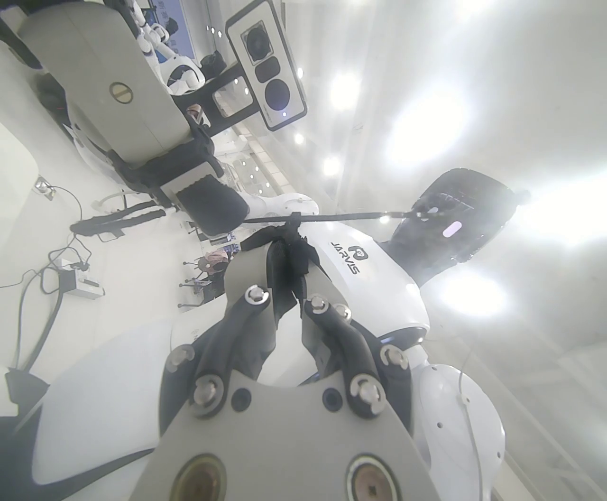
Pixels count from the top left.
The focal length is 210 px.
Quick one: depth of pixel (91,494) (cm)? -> ~29.3 centimetres
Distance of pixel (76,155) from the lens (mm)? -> ~1904 millimetres
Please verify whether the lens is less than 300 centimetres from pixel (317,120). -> No
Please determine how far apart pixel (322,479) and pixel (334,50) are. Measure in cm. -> ~552.5 centimetres
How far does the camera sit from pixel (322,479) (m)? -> ~0.048 metres
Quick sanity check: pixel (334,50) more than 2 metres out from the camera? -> Yes
